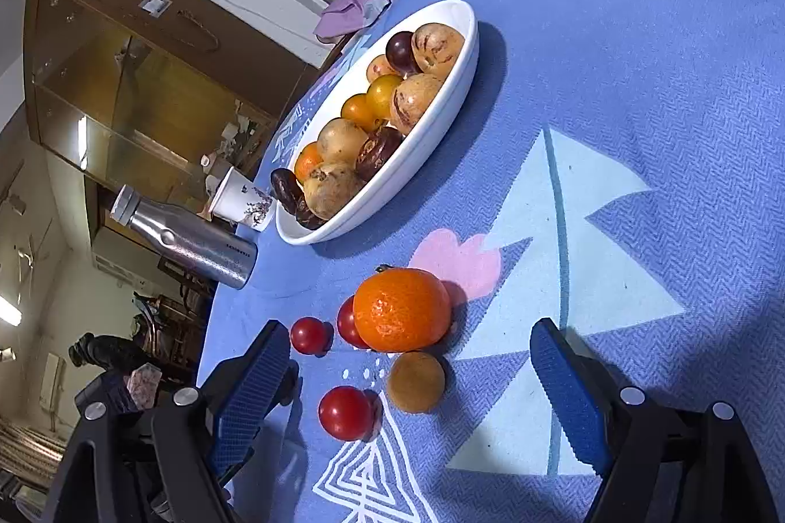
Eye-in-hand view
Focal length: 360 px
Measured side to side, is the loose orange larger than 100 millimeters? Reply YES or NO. NO
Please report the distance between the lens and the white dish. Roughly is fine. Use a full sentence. The white dish appears at a camera distance of 203 millimeters.
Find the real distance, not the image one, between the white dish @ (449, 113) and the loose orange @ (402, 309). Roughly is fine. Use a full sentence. The loose orange lies at a distance from the white dish of about 121 millimeters.
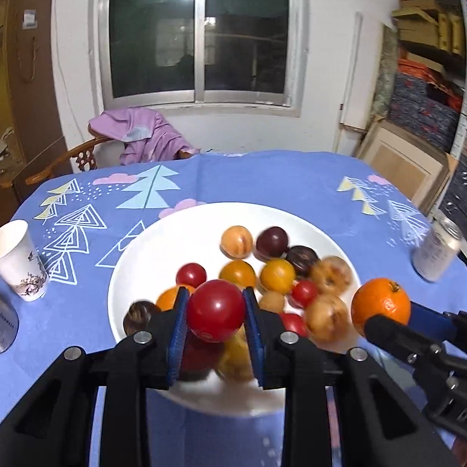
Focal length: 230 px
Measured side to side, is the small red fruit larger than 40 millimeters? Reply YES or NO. NO
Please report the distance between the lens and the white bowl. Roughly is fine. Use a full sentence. The white bowl appears at a camera distance of 249 millimeters.
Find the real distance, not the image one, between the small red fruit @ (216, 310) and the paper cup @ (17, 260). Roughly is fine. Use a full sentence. The paper cup lies at a distance from the small red fruit of about 231 millimeters.
